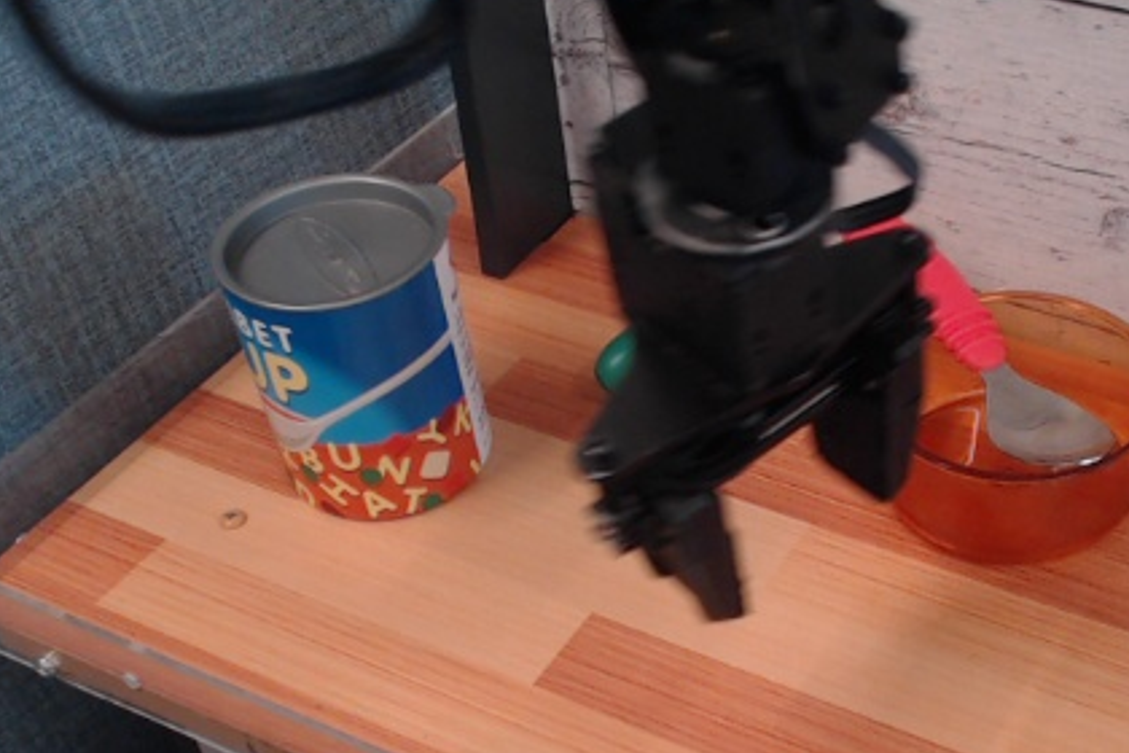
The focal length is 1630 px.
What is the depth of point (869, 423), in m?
0.405
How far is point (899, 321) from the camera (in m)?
0.388
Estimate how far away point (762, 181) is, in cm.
31.4
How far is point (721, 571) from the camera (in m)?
0.382
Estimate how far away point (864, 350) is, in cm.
38.8
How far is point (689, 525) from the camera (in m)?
0.362
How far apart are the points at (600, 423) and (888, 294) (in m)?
0.081
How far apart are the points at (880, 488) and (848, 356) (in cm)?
4.5
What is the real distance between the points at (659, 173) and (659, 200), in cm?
0.5
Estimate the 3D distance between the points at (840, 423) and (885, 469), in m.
0.017
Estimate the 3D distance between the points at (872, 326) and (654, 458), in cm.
6.5
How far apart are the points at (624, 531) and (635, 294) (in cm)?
5.4
